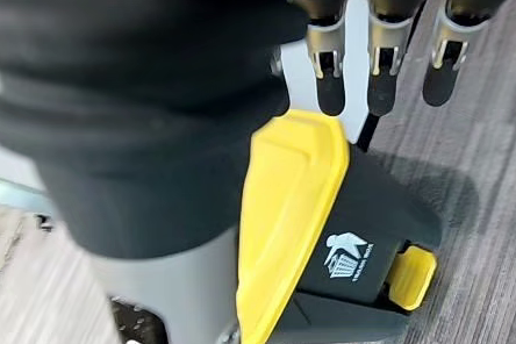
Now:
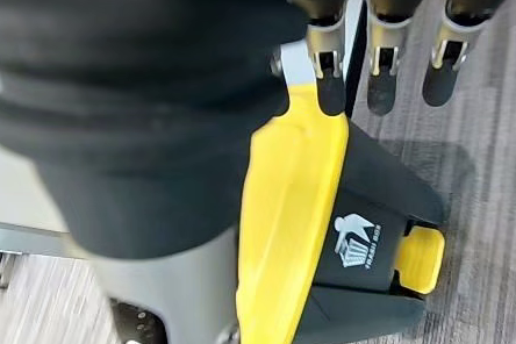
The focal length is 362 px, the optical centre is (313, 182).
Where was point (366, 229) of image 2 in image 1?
[358, 247]
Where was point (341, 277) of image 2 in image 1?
[326, 287]
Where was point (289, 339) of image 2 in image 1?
[267, 334]
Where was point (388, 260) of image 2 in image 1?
[377, 276]
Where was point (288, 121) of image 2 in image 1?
[299, 144]
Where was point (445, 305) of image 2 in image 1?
[427, 324]
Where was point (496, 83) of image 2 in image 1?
out of view
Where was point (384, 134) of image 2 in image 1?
[400, 151]
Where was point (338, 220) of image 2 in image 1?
[332, 237]
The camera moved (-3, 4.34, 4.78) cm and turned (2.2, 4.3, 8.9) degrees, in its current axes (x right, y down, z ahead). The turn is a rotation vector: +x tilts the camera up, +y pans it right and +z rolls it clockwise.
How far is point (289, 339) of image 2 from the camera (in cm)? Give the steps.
In image 1: (267, 334)
Lens distortion: small
Without the rotation = (267, 334) rotated by (-2.2, -4.3, -8.9) degrees = (264, 360)
Shift in x = 264 - 289 = -25 px
Pixels from centre = 264 - 313 = -49 px
Depth = (focal length * move right - pixels from centre * move ahead) / shift = (362 * (-3) - (-49) * 4.78) / (-25) = (-1086 - (-234.22)) / (-25) = -851.78 / (-25) = 34.1 cm
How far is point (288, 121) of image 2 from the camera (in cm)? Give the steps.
In image 1: (299, 144)
Lens distortion: small
Without the rotation = (299, 144) rotated by (-2.2, -4.3, -8.9) degrees = (267, 162)
Shift in y = 162 - 121 = 41 px
Pixels from centre = 162 - 182 = -20 px
Depth = (focal length * move down - pixels from centre * move ahead) / shift = (362 * 4.34 - (-20) * 4.78) / 41 = (1571.08 - (-95.6)) / 41 = 1666.68 / 41 = 40.7 cm
